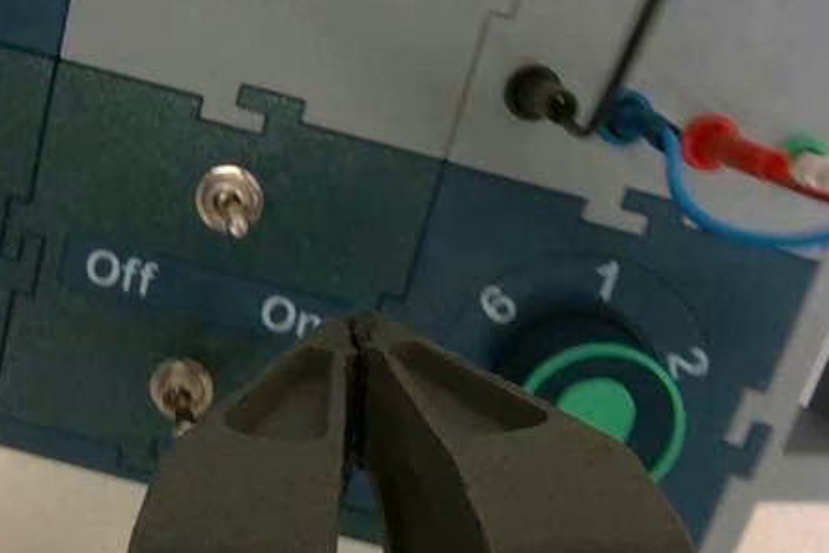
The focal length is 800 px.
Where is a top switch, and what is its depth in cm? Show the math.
Location: (228, 200)
Edge pixels: (204, 177), (254, 222)
Size in the image = sqrt((254 - 204)^2 + (222 - 177)^2) = 67 px
True size ≈ 1.7 cm
Distance = focal length * true size / size in the image = 800 * 1.7 / 67 = 20.3 cm
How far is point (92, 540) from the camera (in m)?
0.230
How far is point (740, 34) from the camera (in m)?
0.190
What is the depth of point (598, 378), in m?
0.189
